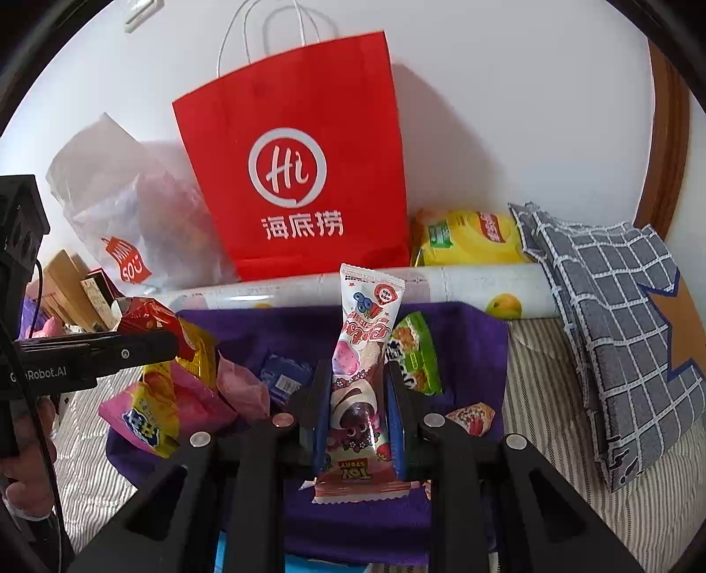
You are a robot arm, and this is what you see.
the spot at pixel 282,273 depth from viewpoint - 32.6 centimetres
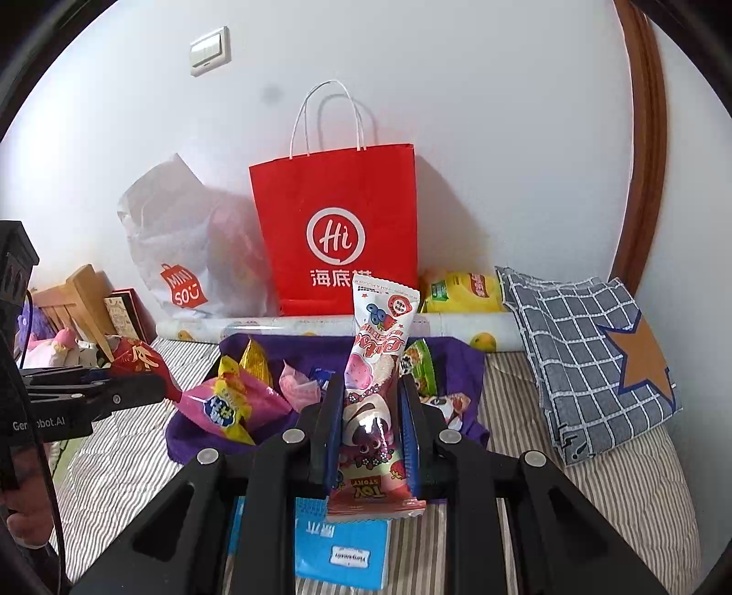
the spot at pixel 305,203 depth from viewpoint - 35.5 centimetres
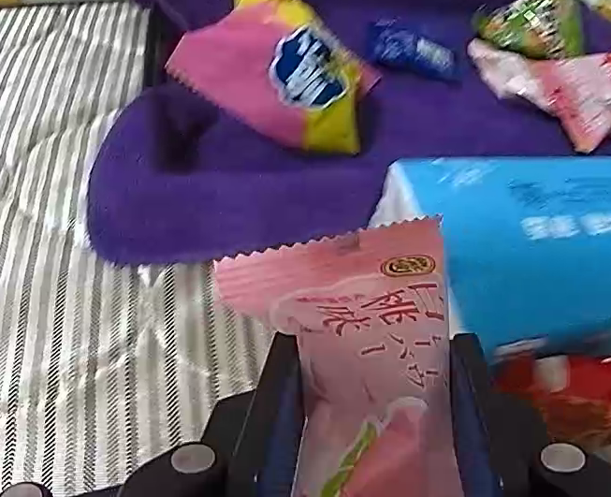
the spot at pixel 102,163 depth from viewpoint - 22.8 centimetres
